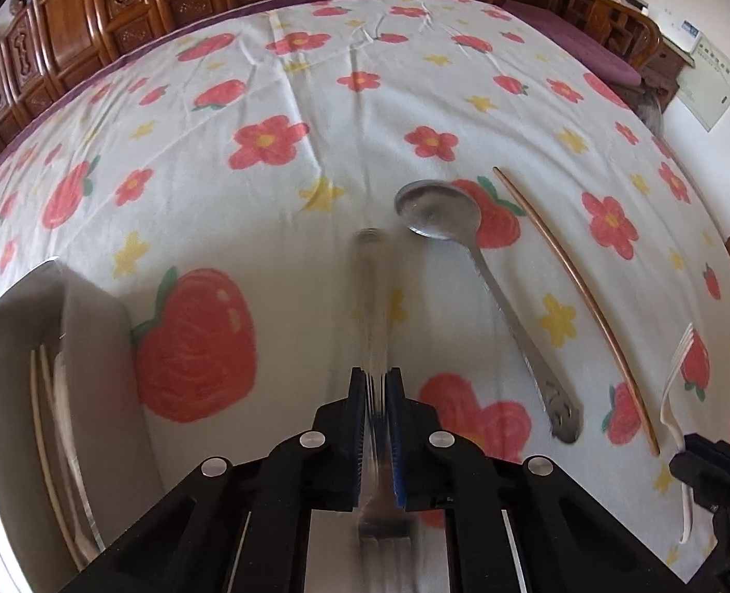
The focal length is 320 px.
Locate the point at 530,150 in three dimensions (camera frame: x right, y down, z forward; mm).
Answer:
(119, -106, 191)

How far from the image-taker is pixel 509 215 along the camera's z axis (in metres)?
0.167

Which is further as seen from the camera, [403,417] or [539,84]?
[539,84]

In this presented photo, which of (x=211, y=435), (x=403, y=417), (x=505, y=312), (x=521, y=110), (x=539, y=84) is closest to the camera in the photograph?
(x=403, y=417)

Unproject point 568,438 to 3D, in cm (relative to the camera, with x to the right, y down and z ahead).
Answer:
(9.9, 6.9, 12.1)

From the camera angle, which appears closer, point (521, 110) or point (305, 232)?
point (305, 232)

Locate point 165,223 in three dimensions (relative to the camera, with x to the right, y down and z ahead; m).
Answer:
(-0.123, -0.045, 0.165)

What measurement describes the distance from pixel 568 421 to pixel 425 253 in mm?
112

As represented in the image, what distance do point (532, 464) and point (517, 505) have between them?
12 mm

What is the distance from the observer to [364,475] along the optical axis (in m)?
0.118

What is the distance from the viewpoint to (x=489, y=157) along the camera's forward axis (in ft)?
0.607

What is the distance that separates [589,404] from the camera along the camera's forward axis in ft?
0.415

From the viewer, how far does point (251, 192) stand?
17.2cm

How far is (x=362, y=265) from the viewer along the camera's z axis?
154 millimetres

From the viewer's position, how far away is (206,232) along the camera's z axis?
162 millimetres

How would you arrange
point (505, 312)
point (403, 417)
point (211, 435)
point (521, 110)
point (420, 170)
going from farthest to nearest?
point (521, 110) > point (420, 170) > point (505, 312) > point (211, 435) > point (403, 417)

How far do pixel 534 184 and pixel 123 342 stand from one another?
0.258 metres

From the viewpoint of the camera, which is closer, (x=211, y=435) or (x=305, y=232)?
(x=211, y=435)

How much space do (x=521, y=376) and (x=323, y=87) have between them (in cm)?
24.5

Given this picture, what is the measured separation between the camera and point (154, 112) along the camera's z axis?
21.6 centimetres

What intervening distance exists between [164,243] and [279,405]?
117 millimetres

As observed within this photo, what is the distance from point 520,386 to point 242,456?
13.0 centimetres

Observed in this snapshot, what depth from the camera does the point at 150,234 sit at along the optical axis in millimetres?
163
